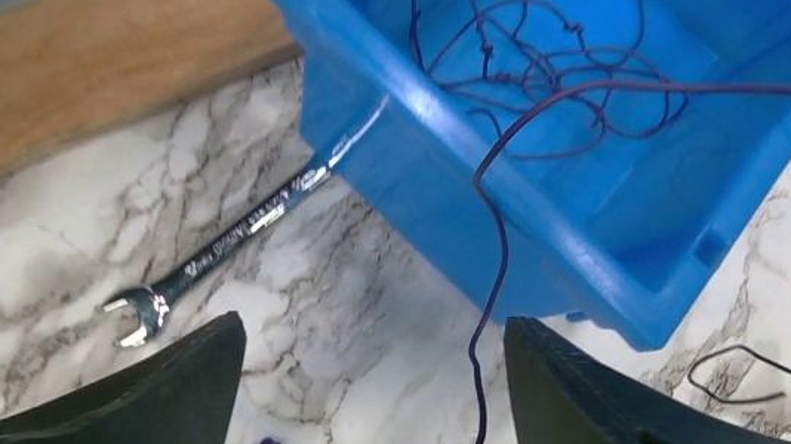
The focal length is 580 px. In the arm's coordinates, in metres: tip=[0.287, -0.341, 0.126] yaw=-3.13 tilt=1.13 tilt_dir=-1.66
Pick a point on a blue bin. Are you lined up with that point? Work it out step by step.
Blue bin: at (621, 230)
Where the gripper would land if it went straight down: (336, 362)
Offset right in the picture ≈ 0.109 m
Offset up in the picture ≈ 0.051 m
Picture right, in the arm's axes = (cos(yaw), sin(yaw)) = (cos(-3.13), sin(-3.13)) = (-1.000, -0.012)
Picture up, in the arm's axes = (-sin(yaw), cos(yaw)) = (0.012, -1.000)
Move = offset right × picture right + offset up × picture up = 0.109 × (-1.000, -0.012) + 0.051 × (0.012, -1.000) = (-0.108, -0.052) m
New position = tip + move = (0.287, -0.341) + (-0.108, -0.052) = (0.179, -0.393) m
Distance to move = √((-0.108)² + (-0.052)²) = 0.120 m
Lined up (within 0.02 m)? 0.120 ≥ 0.02, so no
